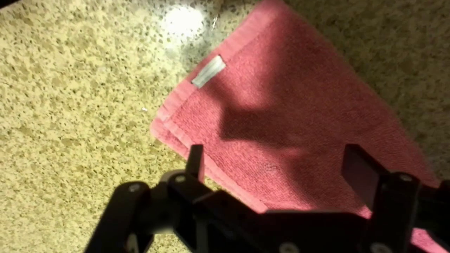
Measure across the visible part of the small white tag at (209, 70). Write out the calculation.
Actual size ~ 3.0 cm
Edge pixels: (193, 84), (222, 60)
Size in the image = sqrt((222 - 193)**2 + (84 - 60)**2) = 38 px
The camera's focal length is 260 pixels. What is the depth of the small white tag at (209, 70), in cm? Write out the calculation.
Distance from the camera = focal length * actual size / size in the image = 260 * 3.0 / 38 = 20.5 cm
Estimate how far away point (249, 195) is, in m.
0.24
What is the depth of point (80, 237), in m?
0.30
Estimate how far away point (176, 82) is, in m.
0.21
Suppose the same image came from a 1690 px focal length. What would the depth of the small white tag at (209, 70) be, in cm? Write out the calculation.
Distance from the camera = focal length * actual size / size in the image = 1690 * 3.0 / 38 = 133.4 cm
